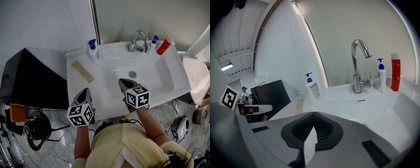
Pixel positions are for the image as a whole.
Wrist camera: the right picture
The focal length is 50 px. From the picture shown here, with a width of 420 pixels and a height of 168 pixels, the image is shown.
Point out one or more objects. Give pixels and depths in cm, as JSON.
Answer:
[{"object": "large pump bottle", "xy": [312, 88], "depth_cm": 31.1}]

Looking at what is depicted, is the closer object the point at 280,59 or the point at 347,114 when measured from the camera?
the point at 347,114

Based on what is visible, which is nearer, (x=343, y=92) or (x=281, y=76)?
(x=343, y=92)

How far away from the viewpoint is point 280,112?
0.989 feet

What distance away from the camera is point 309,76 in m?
0.32

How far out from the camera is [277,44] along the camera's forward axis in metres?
0.48

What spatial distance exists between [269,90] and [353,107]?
0.75 meters

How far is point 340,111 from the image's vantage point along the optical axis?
0.19 meters

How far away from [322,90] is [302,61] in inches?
11.38

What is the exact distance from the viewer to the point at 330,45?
0.42m

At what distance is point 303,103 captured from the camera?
37.6cm

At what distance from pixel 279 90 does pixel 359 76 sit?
78.9 cm

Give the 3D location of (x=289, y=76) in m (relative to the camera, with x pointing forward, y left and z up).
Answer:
(0.540, 0.294, 0.087)

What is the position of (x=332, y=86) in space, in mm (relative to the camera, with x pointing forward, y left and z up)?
(523, -185, -23)

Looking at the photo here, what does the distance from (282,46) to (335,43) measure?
57.1 cm

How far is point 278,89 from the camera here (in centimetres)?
56.6

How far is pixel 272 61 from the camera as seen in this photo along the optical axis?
2.049 ft

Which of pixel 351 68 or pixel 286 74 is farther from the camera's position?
pixel 286 74
